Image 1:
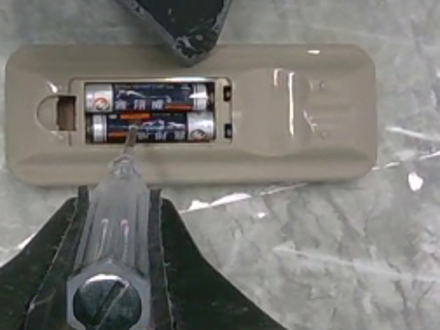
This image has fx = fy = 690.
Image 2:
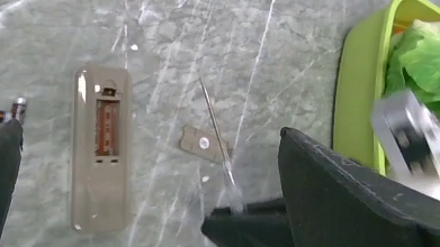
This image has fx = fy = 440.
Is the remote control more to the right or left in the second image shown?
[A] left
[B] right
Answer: A
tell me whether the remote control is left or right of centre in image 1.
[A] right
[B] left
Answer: A
